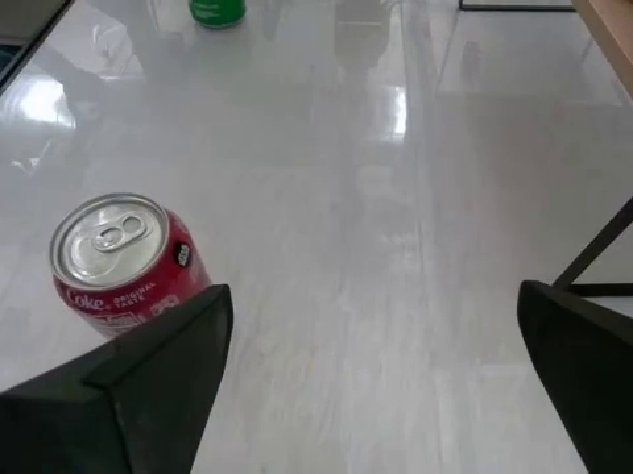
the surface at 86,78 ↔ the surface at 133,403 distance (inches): 20.0
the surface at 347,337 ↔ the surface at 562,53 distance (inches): 17.3
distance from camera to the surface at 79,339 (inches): 12.2
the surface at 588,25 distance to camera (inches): 10.9
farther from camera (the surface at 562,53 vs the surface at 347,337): surface at 562,53
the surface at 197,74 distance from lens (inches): 18.8
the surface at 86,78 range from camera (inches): 18.7
